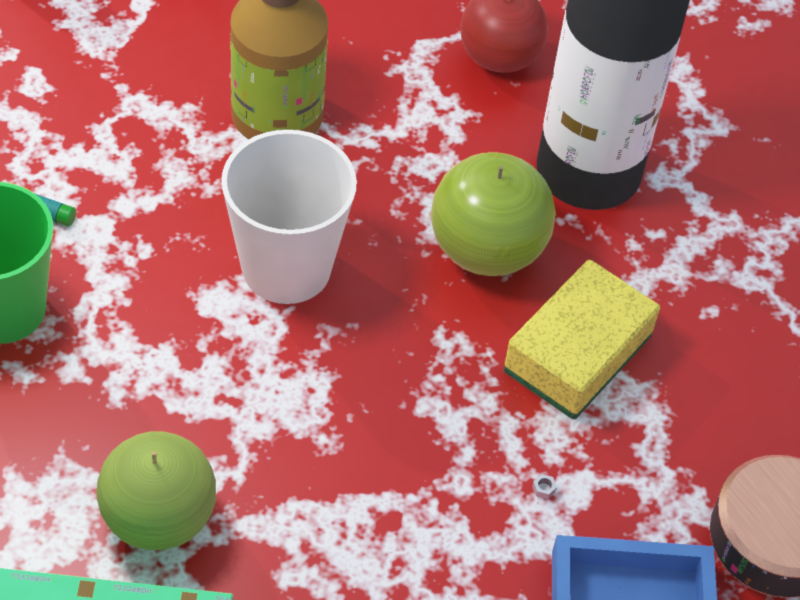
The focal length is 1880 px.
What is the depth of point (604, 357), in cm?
119.9
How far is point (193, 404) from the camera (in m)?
1.199
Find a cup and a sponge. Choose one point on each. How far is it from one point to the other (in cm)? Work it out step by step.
Cup: at (288, 199), depth ~ 125.8 cm
Sponge: at (581, 339), depth ~ 120.6 cm
Difference across the image ~ 21.2 cm
Depth difference = 125.8 - 120.6 = 5.2 cm
Total distance = sqrt(difference across the image**2 + depth difference**2) = sqrt(21.2**2 + 5.2**2) = 21.8 cm
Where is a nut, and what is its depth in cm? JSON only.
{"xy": [547, 481], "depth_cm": 117.9}
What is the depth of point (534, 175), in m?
1.239
